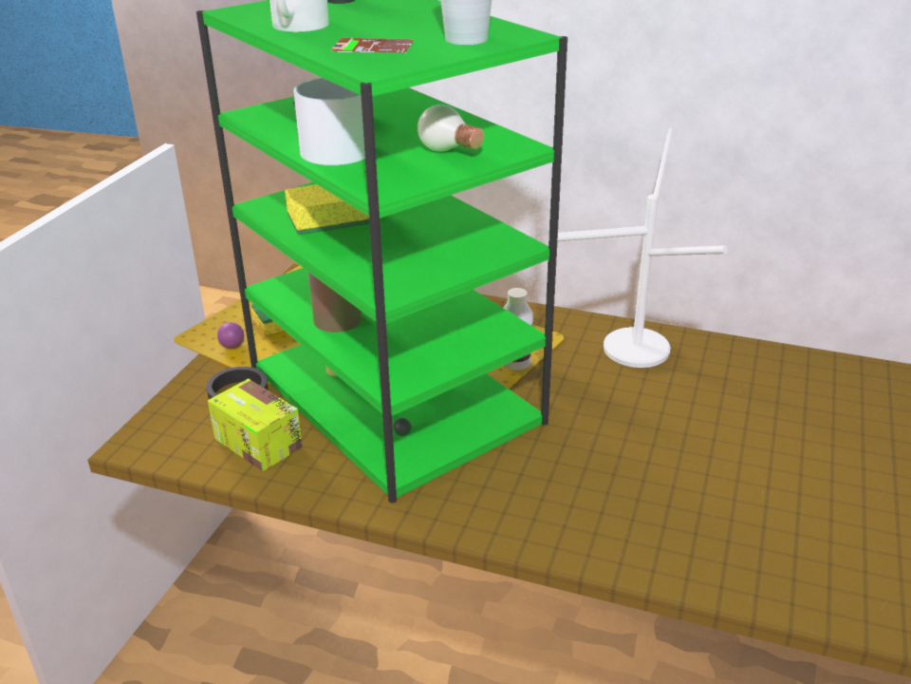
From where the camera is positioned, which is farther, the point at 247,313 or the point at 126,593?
the point at 126,593

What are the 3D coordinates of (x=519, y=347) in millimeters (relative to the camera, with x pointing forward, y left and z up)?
(1292, -88, -7)

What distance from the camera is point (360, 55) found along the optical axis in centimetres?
104.1

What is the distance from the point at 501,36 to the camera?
3.610 ft

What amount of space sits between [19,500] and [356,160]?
0.883 metres

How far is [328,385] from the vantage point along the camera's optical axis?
4.787 feet

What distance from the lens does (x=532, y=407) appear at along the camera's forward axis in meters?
1.405

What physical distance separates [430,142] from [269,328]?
0.586 meters

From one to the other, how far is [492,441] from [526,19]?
0.793m

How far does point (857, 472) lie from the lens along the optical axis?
1.298 m

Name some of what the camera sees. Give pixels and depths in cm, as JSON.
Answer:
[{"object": "mug", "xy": [328, 123], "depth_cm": 110.6}, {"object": "sponge", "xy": [320, 210], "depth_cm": 127.5}]

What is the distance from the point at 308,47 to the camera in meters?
1.073

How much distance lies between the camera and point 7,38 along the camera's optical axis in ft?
14.179

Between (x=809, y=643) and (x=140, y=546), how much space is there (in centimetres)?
135.5

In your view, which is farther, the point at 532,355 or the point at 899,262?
the point at 899,262

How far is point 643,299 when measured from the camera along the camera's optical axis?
4.926ft

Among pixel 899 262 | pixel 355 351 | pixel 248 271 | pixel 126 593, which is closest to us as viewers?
pixel 355 351

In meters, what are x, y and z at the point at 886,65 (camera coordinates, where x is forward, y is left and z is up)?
(1.519, -0.695, 0.446)
